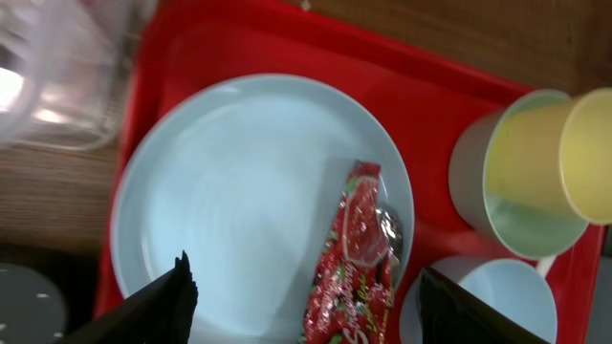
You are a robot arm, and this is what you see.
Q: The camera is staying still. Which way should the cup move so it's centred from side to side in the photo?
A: left
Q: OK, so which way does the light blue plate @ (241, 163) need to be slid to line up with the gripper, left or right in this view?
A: right
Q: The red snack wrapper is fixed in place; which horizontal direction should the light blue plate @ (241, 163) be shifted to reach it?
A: right
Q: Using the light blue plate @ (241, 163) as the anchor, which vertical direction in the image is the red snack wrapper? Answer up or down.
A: down
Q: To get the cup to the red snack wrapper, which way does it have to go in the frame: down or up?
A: down
